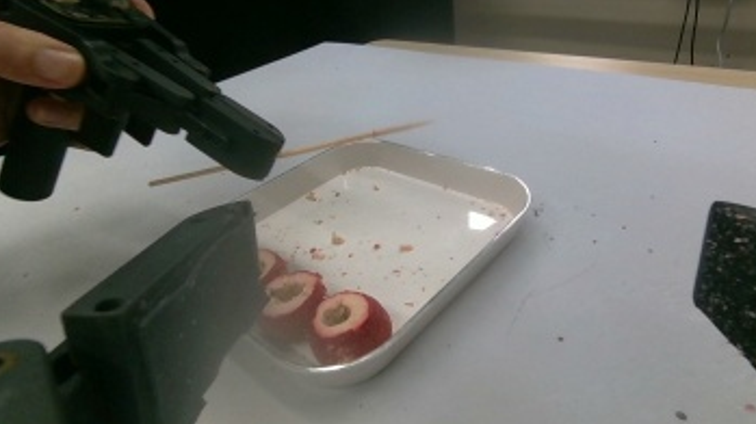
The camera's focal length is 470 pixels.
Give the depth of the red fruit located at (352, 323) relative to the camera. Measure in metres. 0.172
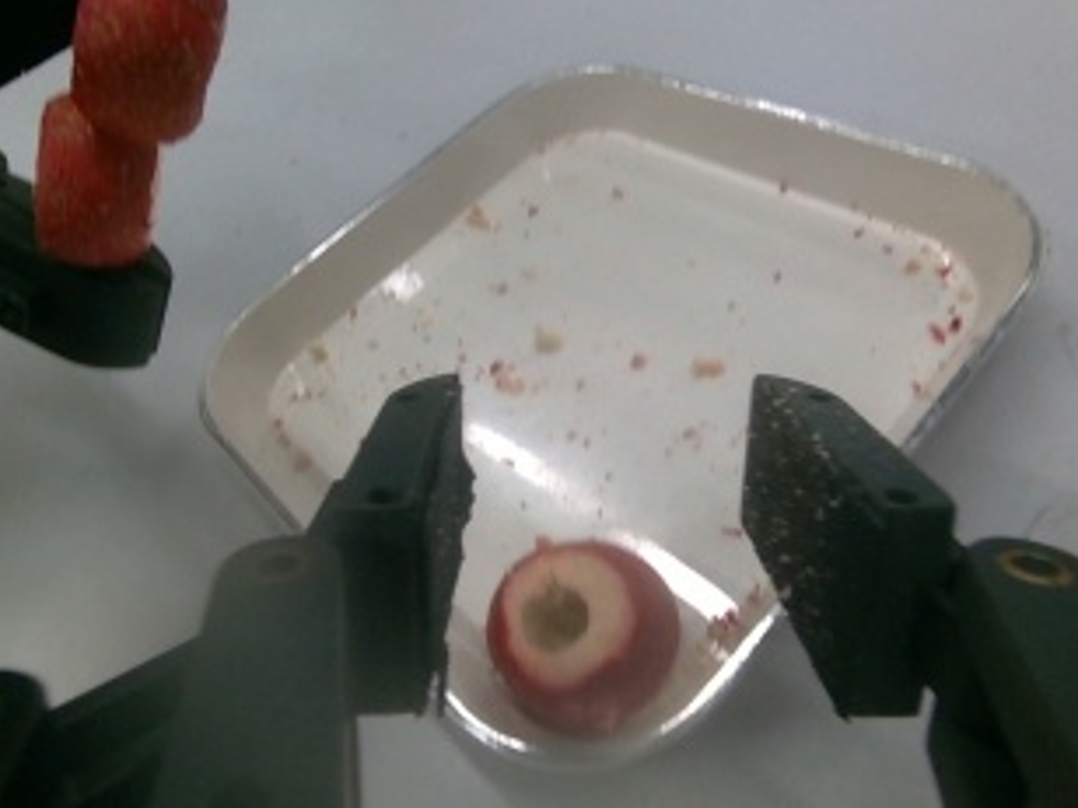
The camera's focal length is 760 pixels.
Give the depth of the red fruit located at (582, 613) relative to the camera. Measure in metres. 0.121
